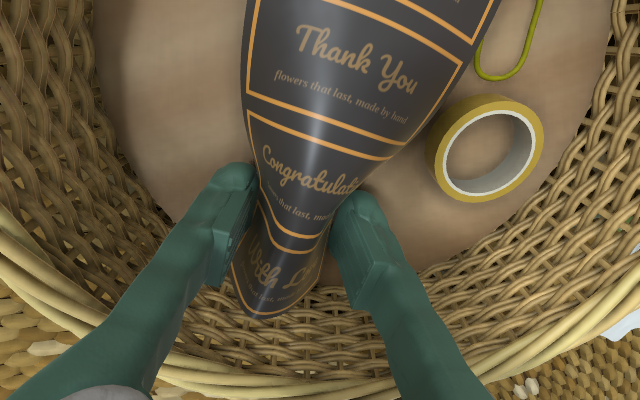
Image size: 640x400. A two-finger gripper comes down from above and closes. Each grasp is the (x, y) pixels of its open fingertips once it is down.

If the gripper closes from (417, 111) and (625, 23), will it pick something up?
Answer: No

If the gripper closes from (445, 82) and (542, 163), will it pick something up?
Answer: Yes

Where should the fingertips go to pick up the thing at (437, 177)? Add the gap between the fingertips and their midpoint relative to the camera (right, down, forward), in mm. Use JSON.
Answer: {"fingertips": [[422, 203], [543, 78]], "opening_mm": 66, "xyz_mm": [66, -22, 140]}

